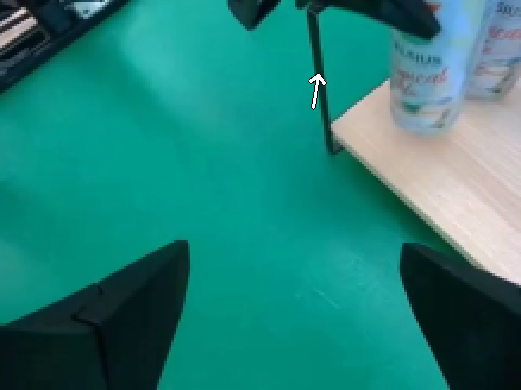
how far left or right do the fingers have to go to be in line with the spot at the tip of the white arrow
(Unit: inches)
right by 1.3
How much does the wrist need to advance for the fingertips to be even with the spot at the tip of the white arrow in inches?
8.2
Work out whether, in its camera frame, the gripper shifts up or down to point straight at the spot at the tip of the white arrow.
up
